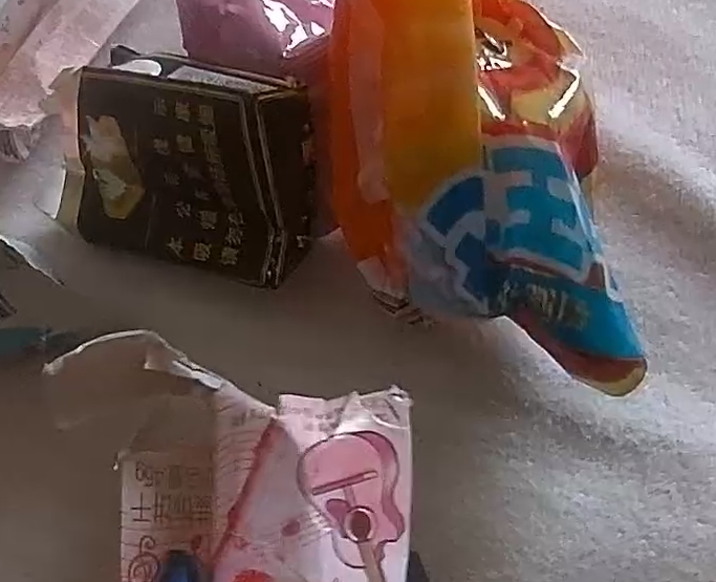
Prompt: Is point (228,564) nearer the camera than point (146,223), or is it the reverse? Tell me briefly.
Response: Point (228,564).

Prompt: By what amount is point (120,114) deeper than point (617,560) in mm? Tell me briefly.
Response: Just about 23 mm.

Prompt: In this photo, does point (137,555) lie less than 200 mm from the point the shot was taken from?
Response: yes

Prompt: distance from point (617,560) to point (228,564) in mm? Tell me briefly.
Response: About 86 mm apart.

